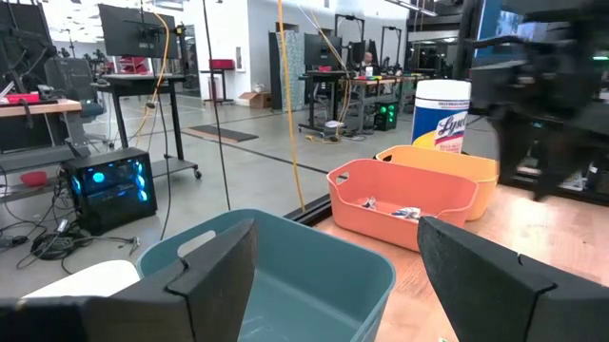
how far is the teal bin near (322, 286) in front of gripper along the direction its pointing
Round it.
Estimated 0.16 metres.
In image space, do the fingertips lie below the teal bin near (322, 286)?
No.
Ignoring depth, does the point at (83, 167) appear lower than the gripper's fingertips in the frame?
No.
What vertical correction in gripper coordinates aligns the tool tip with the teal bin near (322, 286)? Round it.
The gripper should go 0.16 metres down.
